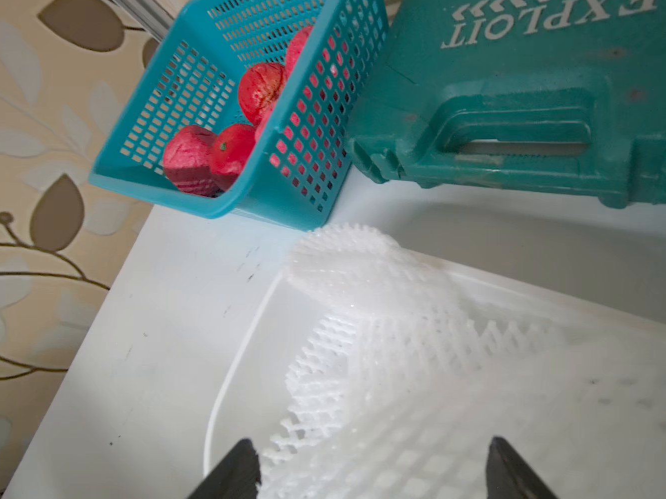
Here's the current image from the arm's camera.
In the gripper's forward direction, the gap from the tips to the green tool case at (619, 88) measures 11.2cm.
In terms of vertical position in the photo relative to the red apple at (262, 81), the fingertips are further down.
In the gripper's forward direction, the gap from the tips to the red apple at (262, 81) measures 32.5cm.
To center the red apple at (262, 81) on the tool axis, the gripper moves 10.9cm to the left and 9.4cm up.
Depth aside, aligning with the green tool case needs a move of 11.6cm to the right and 8.8cm up.
